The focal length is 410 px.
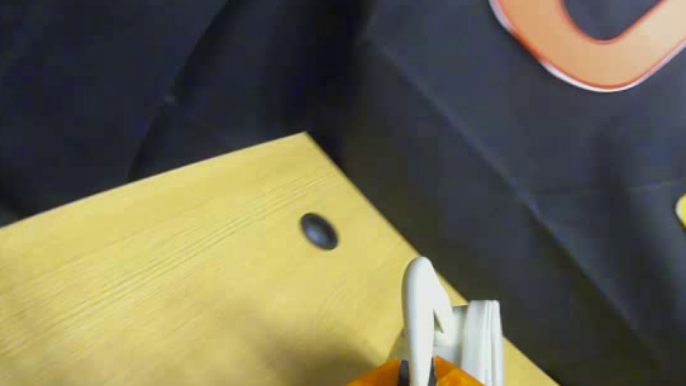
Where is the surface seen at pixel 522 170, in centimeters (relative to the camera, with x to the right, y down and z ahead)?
(22.4, -3.3, 46.7)

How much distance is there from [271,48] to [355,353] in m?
0.475

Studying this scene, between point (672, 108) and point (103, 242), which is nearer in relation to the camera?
point (103, 242)

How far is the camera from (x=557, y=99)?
1.405 feet

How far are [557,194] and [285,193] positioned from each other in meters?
0.338

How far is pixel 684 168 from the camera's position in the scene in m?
0.380

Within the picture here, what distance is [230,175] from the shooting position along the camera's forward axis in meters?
0.426

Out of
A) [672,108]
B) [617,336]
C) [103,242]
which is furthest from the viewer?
[617,336]

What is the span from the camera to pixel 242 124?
0.616 meters

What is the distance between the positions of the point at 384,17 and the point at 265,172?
0.273m

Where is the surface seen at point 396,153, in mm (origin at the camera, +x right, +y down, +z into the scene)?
(71, -59, 527)

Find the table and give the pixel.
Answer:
(124,327)

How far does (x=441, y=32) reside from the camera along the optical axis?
0.459m

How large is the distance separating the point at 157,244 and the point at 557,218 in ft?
1.500

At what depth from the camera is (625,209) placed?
16.69 inches

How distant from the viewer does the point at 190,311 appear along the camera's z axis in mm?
271

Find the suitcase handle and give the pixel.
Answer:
(420,317)

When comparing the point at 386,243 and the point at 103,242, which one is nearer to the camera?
the point at 103,242

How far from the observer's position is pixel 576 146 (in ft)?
1.420
